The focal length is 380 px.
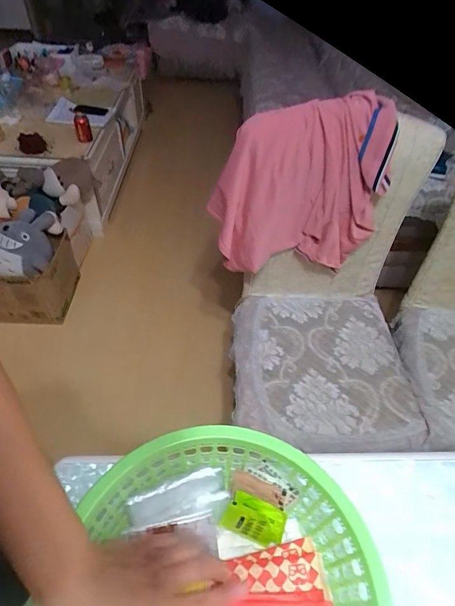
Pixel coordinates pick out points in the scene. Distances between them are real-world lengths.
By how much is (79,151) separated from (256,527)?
5.565 feet

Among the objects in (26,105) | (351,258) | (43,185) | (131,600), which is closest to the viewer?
(131,600)

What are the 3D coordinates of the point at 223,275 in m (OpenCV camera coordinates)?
(-0.021, -0.139, 1.937)

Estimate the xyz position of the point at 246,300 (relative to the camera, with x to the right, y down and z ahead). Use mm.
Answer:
(57, -9, 1173)

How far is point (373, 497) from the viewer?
528 mm

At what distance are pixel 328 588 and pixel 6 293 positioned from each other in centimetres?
147.2

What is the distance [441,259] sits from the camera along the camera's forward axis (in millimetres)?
1066

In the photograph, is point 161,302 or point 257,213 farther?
point 161,302

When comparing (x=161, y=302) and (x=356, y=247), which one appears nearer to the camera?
(x=356, y=247)

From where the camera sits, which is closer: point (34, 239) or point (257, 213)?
point (257, 213)

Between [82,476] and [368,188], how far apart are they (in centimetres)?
83.7

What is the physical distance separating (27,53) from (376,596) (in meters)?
2.571

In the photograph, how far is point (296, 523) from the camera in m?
0.476

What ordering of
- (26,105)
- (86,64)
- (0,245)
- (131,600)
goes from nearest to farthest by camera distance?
(131,600), (0,245), (26,105), (86,64)

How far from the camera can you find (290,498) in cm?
47.3

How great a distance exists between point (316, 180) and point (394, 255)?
0.782m

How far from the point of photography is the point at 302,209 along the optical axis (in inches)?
38.84

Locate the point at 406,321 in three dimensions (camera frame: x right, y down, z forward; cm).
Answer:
(54.2, 5.5, 116.3)

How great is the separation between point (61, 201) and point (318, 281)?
3.700 ft

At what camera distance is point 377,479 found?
0.538 m

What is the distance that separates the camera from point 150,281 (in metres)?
2.054

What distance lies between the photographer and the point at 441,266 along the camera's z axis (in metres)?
1.079

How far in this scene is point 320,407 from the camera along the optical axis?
931 millimetres
